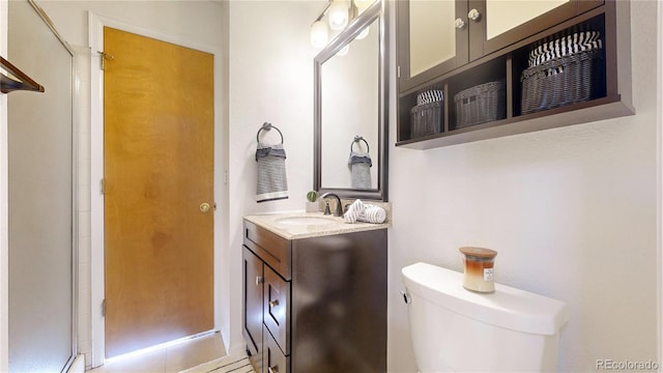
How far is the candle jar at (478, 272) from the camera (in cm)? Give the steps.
Opposite edges: (478, 247), (478, 293)
Physical span ~ 13.6 cm
Apparent span = 293 - 247 = 46 px
Focal length ~ 260 px
Depth = focal length * physical span / apparent span = 260 * 13.6 / 46 = 76.9 cm
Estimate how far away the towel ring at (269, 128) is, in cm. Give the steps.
Opposite edges: (256, 136), (283, 136)
Physical span ~ 18.6 cm
Apparent span = 283 - 256 = 27 px
Depth = focal length * physical span / apparent span = 260 * 18.6 / 27 = 179.1 cm
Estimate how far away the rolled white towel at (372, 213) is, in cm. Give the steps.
Opposite edges: (358, 217), (387, 217)
Physical span ~ 14.3 cm
Apparent span = 387 - 358 = 29 px
Depth = focal length * physical span / apparent span = 260 * 14.3 / 29 = 128.2 cm
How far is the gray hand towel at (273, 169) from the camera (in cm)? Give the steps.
Opposite edges: (271, 145), (272, 200)
Physical span ~ 35.4 cm
Apparent span = sqrt((272 - 271)**2 + (200 - 145)**2) = 55 px
Depth = focal length * physical span / apparent span = 260 * 35.4 / 55 = 167.3 cm
